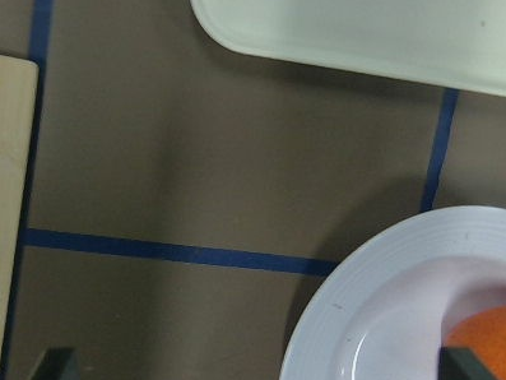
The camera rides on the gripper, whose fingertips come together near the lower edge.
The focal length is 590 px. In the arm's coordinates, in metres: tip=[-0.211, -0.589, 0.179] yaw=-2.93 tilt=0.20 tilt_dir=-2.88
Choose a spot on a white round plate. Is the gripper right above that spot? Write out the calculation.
White round plate: pixel (360, 372)
Spot straight below the gripper: (167, 222)
Gap right in the image ≈ 0.115 m
Gap up in the image ≈ -0.101 m
Image right, in the arm's axes = (cos(yaw), sin(yaw)) = (cos(-2.93), sin(-2.93)) = (-0.978, -0.210)
Image up, in the arm's axes = (-sin(yaw), cos(yaw)) = (0.210, -0.978)
Move = gap right × image right + gap up × image up = 0.115 × (-0.978, -0.210) + (-0.101) × (0.210, -0.978) = (-0.134, 0.075) m
New position = tip + move = (-0.211, -0.589) + (-0.134, 0.075) = (-0.345, -0.514) m
Length of the move = √((-0.134)² + 0.075²) = 0.154 m
Lined up (within 0.02 m)? 0.154 ≥ 0.02, so no
